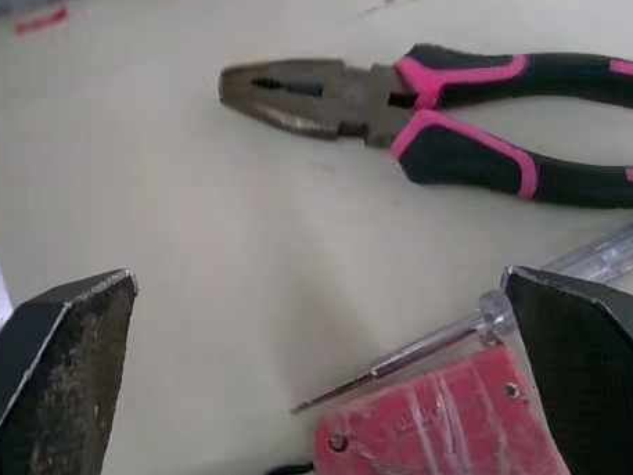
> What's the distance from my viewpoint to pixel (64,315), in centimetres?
6.7 centimetres
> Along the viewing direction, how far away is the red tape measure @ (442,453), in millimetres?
131 millimetres
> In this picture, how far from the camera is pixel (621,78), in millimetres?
189 millimetres
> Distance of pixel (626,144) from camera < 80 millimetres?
nope
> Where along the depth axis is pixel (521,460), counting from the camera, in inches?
5.2 inches
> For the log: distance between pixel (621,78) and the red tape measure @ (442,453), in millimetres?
139 millimetres
